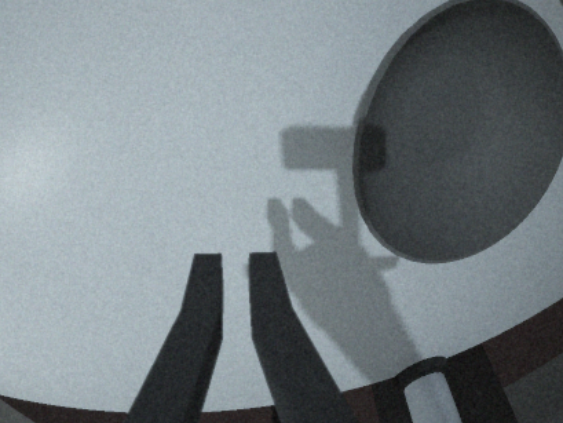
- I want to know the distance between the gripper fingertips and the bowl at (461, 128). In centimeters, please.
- 19.7cm
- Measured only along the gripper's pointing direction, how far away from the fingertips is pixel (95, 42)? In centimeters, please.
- 12.4cm
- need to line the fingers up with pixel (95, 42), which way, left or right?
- left
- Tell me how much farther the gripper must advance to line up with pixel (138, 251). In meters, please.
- 0.118m
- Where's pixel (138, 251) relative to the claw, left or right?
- left
